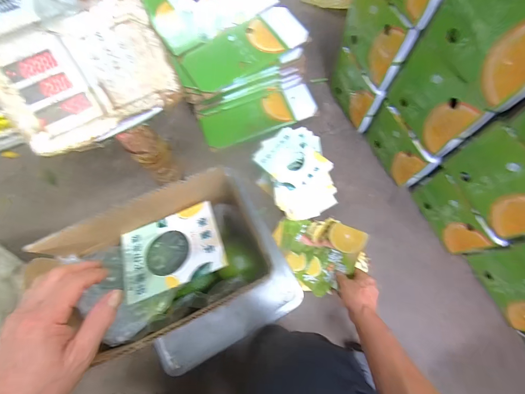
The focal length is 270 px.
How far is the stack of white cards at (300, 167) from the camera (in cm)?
65.0
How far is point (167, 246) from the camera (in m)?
0.382
